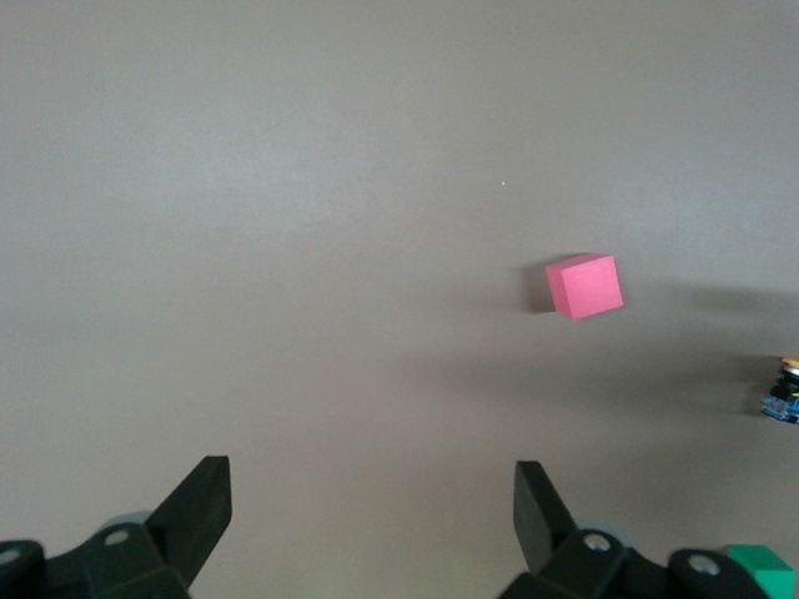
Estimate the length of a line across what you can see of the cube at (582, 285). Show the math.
True size ≈ 7.5 cm
Opposite edges: (551, 294), (617, 277)
Size in the image = √((617 - 551)² + (294 - 277)²) = 68 px
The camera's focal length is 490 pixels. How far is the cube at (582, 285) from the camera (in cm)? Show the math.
Depth = focal length × true size / size in the image = 490 × 7.5 / 68 = 54.0 cm
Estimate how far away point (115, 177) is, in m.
0.576
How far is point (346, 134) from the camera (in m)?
0.569
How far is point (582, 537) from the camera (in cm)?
10.7
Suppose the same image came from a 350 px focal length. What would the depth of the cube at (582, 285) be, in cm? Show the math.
Depth = focal length × true size / size in the image = 350 × 7.5 / 68 = 38.6 cm
